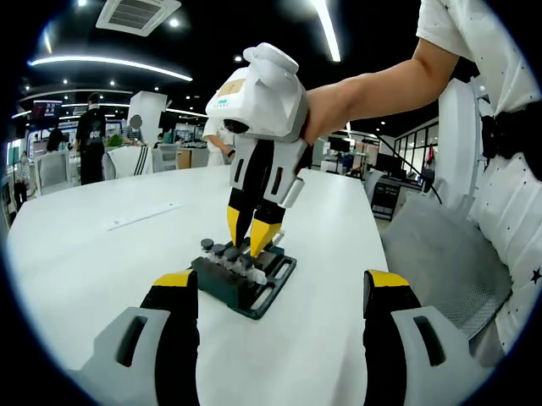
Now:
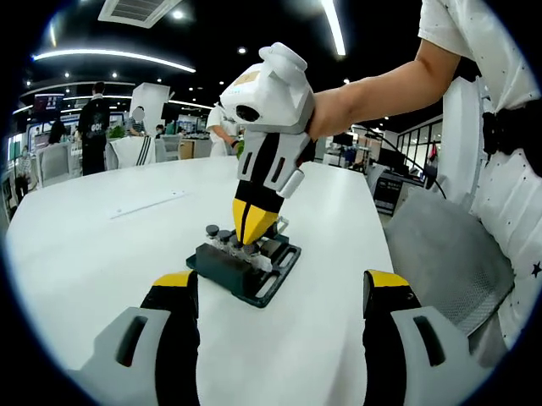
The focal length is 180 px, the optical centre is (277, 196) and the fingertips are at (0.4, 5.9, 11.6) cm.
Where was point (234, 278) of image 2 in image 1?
[229, 292]
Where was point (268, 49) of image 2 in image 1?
[252, 51]
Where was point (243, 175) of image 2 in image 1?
[235, 183]
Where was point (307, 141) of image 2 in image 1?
[304, 149]
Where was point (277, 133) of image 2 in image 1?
[270, 140]
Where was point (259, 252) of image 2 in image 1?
[253, 266]
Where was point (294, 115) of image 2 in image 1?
[286, 126]
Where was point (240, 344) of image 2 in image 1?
[236, 356]
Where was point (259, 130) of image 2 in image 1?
[250, 137]
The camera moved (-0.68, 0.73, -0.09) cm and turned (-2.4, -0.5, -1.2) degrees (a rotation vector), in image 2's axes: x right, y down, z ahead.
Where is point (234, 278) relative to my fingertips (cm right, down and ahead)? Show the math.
Same point in image 1: (229, 292)
Lens distortion: too large to triangulate
Depth by eye ~ 19.0 cm
Right of the camera ~ -5.0 cm
Down from the camera ~ 9.6 cm
From the fingertips = (right, down, depth) - fingertips = (-5.0, 9.6, 19.0) - (0.4, 5.9, 11.6) = (-5.4, 3.7, 7.4) cm
Would closing now pinch that exact spot? no
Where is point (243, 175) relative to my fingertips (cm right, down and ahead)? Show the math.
Same point in image 1: (235, 183)
Lens distortion: small
Without the rotation = (235, 183) rotated by (2.4, 0.5, 1.2) degrees = (237, 175)
Shift in x = 237 - 243 = -6 px, too small to triangulate
Depth by eye ~ 20.1 cm
Right of the camera = (x - centre x) * depth / focal length = (243 - 277) * 20.1 / 180 = -3.8 cm
Down from the camera = (y - centre y) * depth / focal length = (175 - 196) * 20.1 / 180 = -2.3 cm
From the fingertips = (right, down, depth) - fingertips = (-3.8, -2.3, 20.1) - (0.4, 5.9, 11.6) = (-4.2, -8.2, 8.5) cm
Would closing now pinch that exact spot? no
